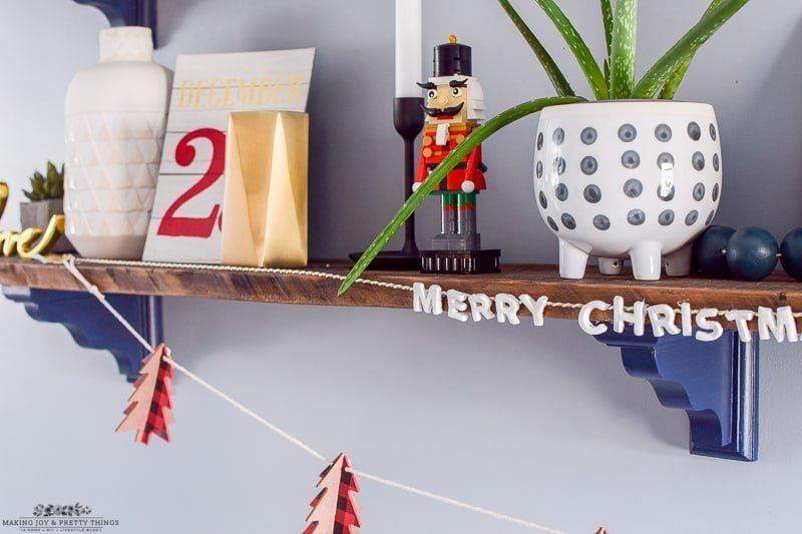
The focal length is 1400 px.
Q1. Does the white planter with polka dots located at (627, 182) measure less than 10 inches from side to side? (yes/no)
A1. Yes

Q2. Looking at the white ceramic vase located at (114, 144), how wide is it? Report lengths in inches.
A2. 3.4 inches

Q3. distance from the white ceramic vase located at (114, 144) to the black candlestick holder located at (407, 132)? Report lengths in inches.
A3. 11.4 inches

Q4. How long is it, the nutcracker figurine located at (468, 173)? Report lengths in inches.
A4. 7.2 inches

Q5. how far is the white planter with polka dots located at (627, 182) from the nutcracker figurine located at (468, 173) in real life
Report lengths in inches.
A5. 5.8 inches

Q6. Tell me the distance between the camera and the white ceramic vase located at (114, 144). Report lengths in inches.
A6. 50.4 inches

